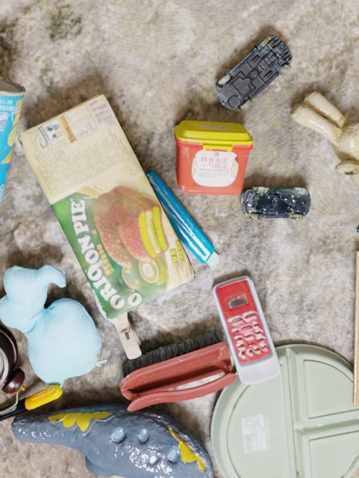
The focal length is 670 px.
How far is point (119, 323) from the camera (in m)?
0.83
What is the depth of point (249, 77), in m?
0.80
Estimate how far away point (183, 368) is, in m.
0.81
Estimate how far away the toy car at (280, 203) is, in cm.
84.1
